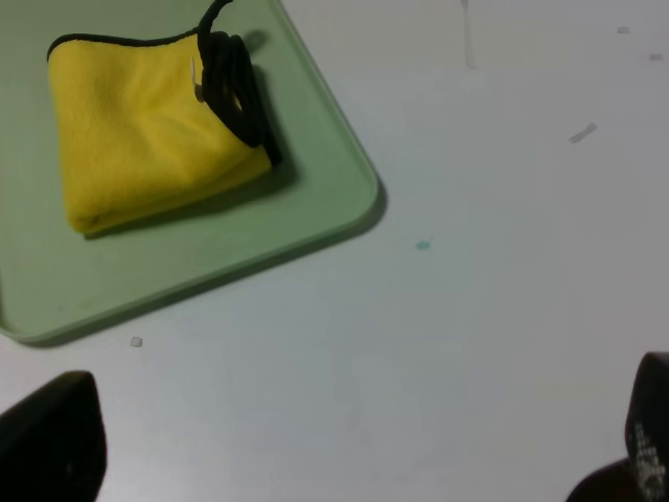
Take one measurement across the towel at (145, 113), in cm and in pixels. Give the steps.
True size ≈ 14.4 cm
Opposite edges: (58, 141), (255, 80)
Size in pixels = sqrt((255 - 58)^2 + (141 - 80)^2) = 206 px
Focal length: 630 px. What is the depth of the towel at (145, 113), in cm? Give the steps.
Distance from the camera = focal length * true size / size in pixels = 630 * 14.4 / 206 = 44.0 cm
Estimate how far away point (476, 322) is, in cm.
39.2
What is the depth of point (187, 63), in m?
0.47
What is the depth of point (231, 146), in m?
0.42
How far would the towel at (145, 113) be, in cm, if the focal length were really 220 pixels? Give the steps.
Distance from the camera = focal length * true size / size in pixels = 220 * 14.4 / 206 = 15.4 cm
